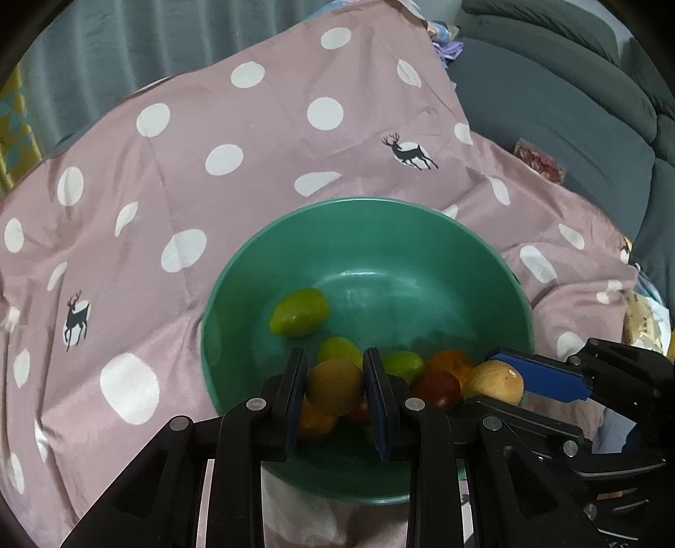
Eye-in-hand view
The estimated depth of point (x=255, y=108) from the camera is 37.8 cm.
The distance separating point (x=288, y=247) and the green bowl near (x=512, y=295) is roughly 17.1 cm.
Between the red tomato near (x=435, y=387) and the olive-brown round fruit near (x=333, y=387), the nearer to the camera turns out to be the olive-brown round fruit.
